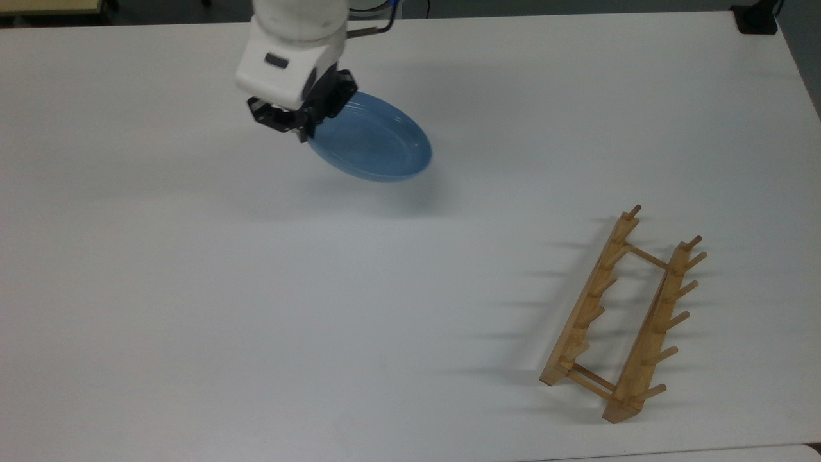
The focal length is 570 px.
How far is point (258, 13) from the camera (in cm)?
51.6
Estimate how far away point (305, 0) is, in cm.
47.6
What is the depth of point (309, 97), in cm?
61.2
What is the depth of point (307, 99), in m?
0.614
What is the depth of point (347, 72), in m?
0.683
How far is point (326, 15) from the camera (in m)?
0.509
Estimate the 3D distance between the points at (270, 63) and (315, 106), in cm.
14.3
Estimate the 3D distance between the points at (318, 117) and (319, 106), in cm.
3.0
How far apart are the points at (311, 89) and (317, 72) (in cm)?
5.4
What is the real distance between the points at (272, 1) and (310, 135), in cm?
26.4
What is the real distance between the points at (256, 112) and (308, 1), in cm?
19.7
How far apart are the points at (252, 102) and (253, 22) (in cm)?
12.9
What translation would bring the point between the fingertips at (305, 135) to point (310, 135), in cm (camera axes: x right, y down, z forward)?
0.9, 0.3, -1.1
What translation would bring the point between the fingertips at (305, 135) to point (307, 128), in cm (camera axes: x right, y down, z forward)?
0.5, -0.6, -1.2
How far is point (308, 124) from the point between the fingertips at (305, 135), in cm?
2.9
